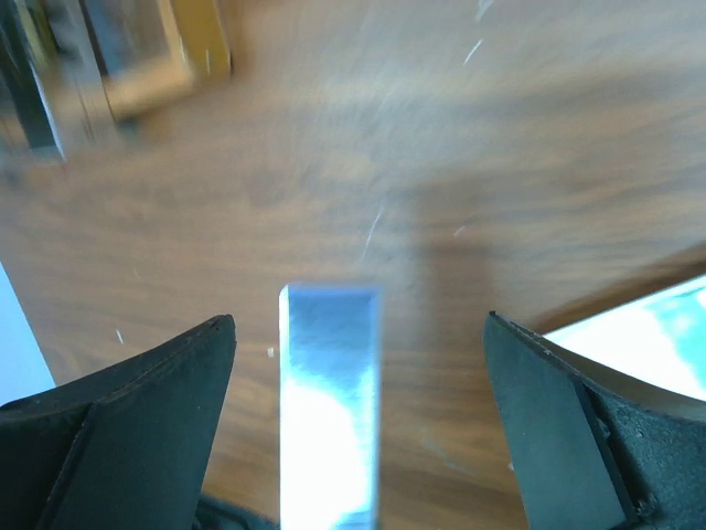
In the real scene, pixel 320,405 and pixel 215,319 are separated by 8.2 centimeters, point to point.
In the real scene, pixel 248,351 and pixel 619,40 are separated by 34.8 centimeters, point to point.
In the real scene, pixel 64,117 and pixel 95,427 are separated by 31.2 centimeters, point to point.
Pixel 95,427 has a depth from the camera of 7.3 centimeters.
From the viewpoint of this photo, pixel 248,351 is 39.7 centimeters away.
